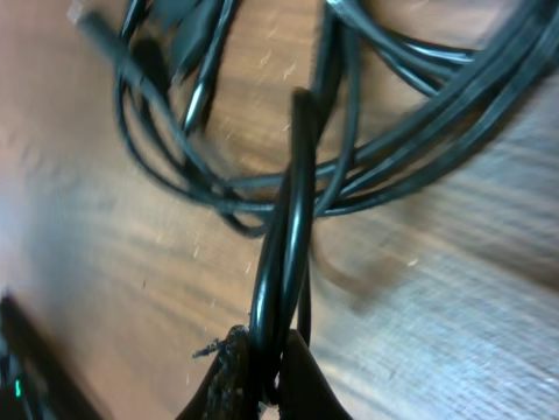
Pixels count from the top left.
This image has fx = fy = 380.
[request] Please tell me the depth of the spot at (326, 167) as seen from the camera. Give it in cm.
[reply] Estimated at 13.1 centimetres.
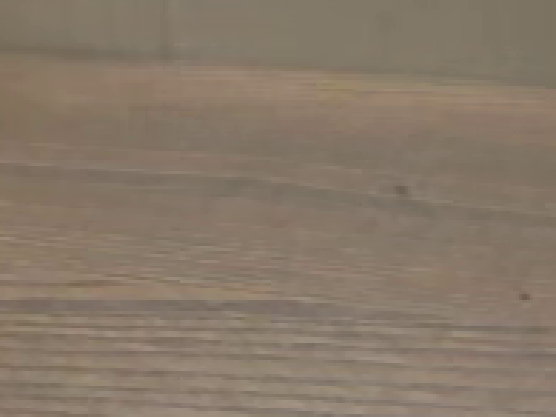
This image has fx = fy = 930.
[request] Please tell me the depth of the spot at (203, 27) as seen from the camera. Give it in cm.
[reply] Estimated at 63.5 centimetres.
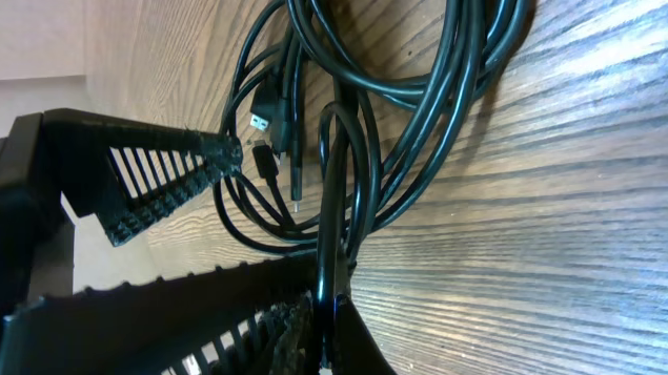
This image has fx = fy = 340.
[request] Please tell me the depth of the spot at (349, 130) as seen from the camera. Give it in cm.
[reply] Estimated at 12.1 centimetres.
